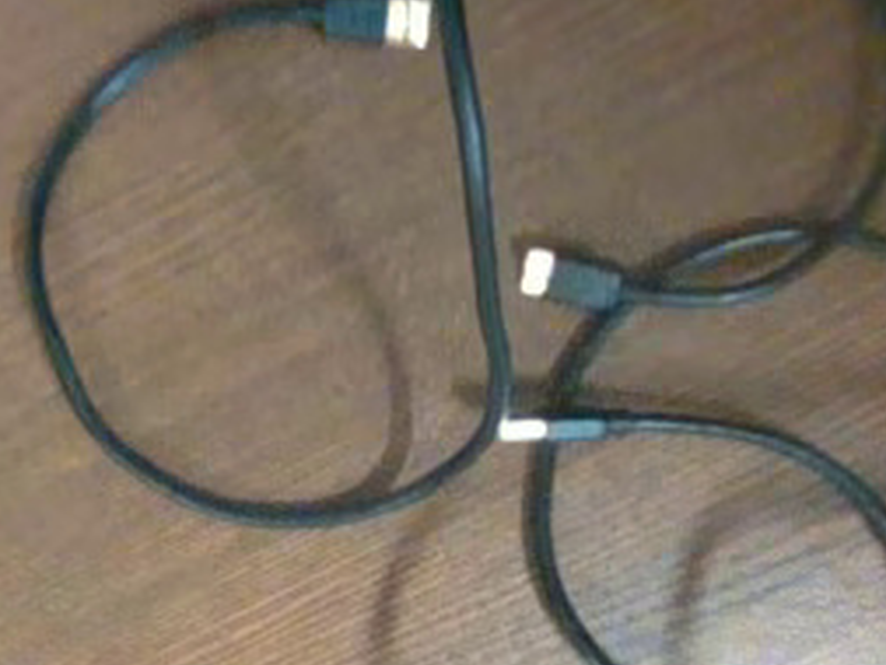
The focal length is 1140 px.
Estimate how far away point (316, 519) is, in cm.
34.9
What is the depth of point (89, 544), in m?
0.355
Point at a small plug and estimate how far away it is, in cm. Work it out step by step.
Location: (562, 278)
Endpoints: (524, 269), (622, 293)
Span in pixels = √((622 − 524)² + (293 − 269)²) = 101 px
Physical span ≈ 3.1 cm
Distance = focal length × physical span ÷ span in pixels = 1140 × 3.1 ÷ 101 = 35.0 cm
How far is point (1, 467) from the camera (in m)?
0.355
